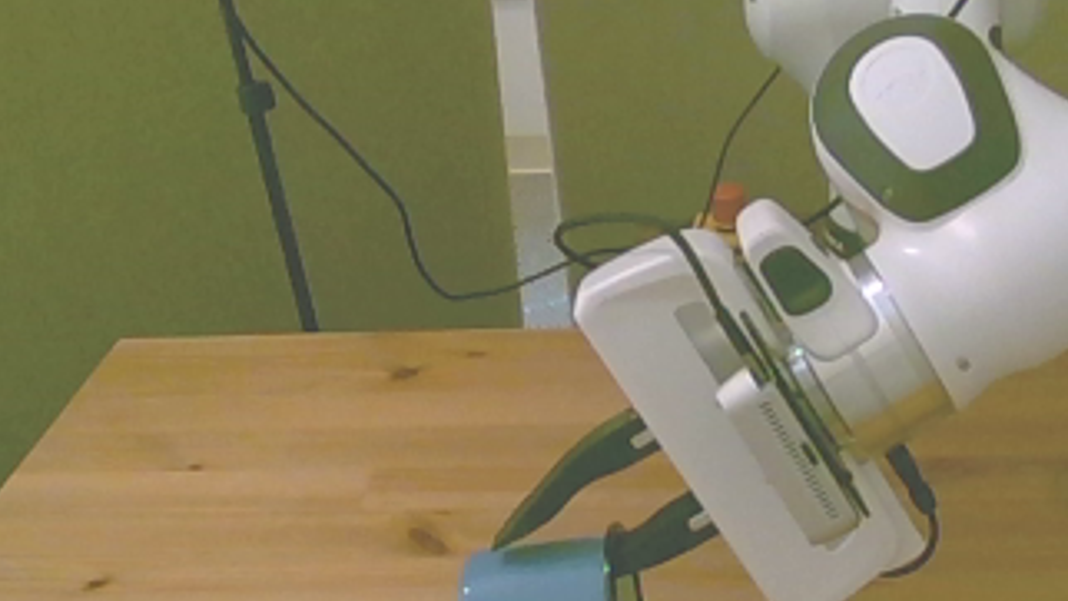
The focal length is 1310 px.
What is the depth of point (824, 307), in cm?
56.7
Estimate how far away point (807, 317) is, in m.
0.569
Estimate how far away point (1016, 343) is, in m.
0.570
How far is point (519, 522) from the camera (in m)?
0.624
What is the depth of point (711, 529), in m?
0.627
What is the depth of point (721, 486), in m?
0.612
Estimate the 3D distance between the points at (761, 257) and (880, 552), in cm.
15.9
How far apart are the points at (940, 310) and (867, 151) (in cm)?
7.9
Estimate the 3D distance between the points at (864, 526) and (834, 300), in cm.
11.7
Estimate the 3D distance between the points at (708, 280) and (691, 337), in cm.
2.8
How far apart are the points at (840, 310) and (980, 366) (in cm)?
6.8
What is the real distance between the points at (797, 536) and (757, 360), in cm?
9.0
